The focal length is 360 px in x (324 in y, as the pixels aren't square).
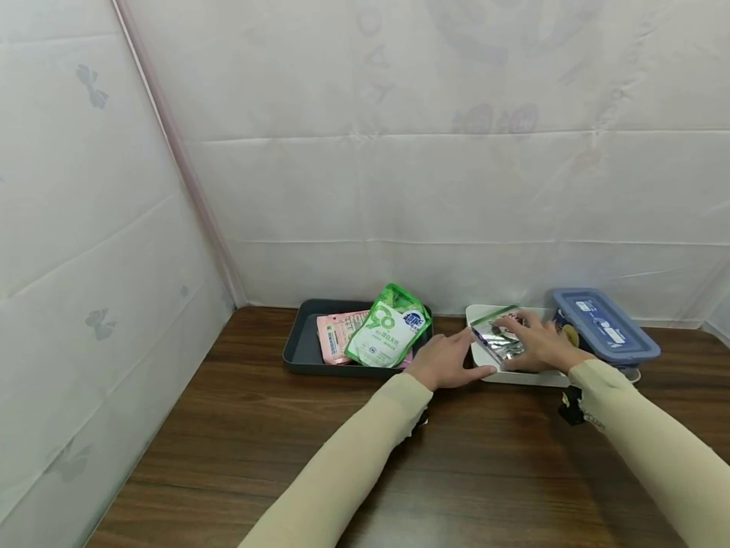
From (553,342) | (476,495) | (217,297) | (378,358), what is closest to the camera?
(476,495)

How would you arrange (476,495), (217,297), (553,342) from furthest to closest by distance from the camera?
(217,297)
(553,342)
(476,495)

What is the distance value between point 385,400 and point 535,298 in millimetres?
424

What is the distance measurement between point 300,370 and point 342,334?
0.102 m

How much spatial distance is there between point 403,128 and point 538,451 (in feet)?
1.801

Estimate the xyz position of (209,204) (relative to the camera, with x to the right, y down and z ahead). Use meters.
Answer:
(-0.266, -0.131, 0.617)

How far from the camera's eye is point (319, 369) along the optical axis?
2.084 feet

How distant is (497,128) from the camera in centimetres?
48.7

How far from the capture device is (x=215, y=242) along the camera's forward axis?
68.6cm

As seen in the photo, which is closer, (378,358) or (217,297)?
(378,358)

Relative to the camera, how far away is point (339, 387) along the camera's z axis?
2.008 feet

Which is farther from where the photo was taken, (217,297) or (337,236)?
(217,297)

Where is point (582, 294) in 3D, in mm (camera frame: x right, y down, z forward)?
(410, 42, 665)

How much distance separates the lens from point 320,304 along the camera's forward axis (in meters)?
0.725

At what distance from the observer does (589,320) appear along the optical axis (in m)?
0.611

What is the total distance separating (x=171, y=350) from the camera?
57.7 centimetres

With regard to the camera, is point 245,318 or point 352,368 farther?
point 245,318

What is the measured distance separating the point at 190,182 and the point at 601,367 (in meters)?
0.678

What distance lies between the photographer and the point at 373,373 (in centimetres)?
63.4

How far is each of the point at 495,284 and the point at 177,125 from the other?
0.612 m

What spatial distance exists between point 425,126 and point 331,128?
0.132m

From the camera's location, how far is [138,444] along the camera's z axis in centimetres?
51.9

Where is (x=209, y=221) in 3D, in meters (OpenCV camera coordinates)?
(-0.278, -0.103, 0.646)
